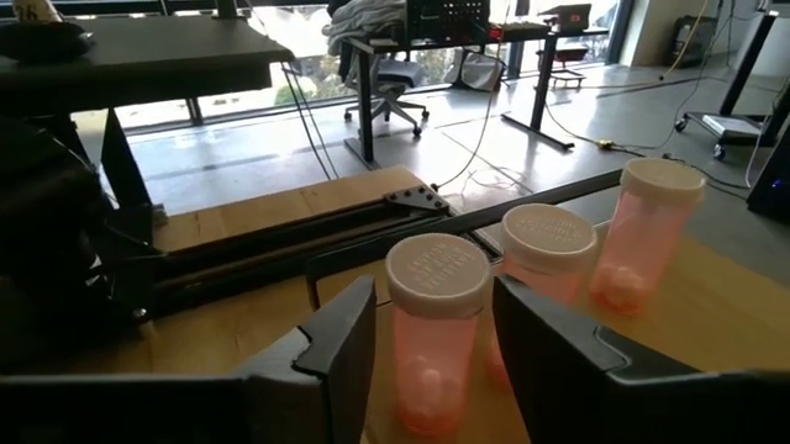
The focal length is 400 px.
The horizontal and vertical correction to target the upright red-orange bottle at (431, 339) is 3 mm left and 8 mm down.
